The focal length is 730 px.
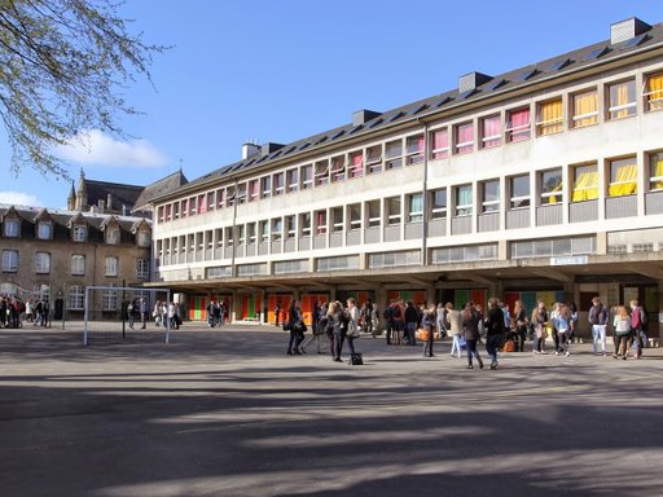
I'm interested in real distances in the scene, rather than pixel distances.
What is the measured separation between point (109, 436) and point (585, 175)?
89.2 feet

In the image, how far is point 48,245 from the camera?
65593mm

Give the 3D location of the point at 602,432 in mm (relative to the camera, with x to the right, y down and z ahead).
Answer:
(3118, 2122, 8467)

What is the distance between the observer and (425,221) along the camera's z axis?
37.8 metres

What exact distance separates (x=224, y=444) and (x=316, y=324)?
15089 mm

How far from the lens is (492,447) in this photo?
7.57 metres

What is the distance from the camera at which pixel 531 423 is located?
907 centimetres

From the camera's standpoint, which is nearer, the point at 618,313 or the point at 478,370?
the point at 478,370

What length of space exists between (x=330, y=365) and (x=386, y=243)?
74.7 feet

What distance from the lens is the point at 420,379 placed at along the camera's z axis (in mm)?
14643

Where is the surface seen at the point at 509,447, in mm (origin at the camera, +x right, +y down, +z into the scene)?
(1837, 2052, 7580)

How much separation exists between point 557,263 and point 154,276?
46645 millimetres

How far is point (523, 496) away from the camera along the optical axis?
18.7ft

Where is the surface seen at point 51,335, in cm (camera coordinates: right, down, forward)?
(-1156, 361, 2988)

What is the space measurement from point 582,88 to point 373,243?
1435 cm

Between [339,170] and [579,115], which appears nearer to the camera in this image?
[579,115]

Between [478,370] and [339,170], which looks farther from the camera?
[339,170]

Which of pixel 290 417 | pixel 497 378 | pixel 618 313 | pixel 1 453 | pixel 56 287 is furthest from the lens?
pixel 56 287

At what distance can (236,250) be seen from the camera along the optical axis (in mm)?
53581

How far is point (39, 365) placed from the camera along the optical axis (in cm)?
1642

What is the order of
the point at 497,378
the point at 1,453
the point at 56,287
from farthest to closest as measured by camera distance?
the point at 56,287 → the point at 497,378 → the point at 1,453

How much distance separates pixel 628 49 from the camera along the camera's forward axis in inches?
1176

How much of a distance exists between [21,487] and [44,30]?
27.0 feet
